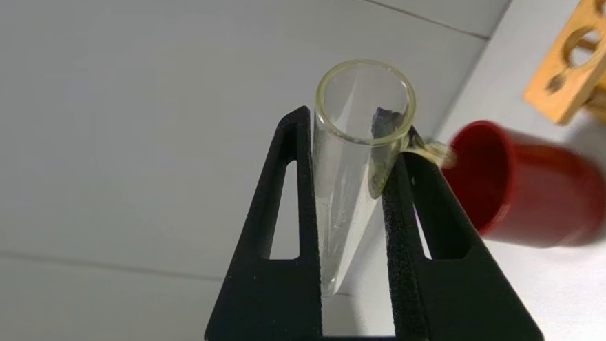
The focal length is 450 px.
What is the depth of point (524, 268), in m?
0.352
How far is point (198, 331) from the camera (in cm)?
65.8
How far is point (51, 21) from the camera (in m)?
0.392
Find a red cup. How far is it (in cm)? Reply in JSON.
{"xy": [522, 188], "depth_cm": 27.1}
